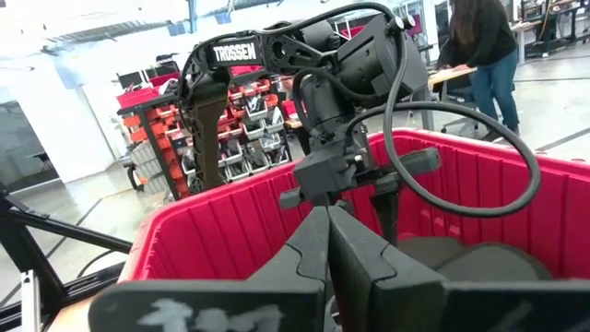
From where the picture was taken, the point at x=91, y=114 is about fifteen feet away.
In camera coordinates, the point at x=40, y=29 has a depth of thirteen feet.
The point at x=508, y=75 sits nine feet from the camera.
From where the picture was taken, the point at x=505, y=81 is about nine feet away.
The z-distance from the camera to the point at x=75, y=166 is sixteen feet.
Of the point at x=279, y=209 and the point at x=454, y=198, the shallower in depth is the point at x=454, y=198.
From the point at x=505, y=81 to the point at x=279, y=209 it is ten feet.
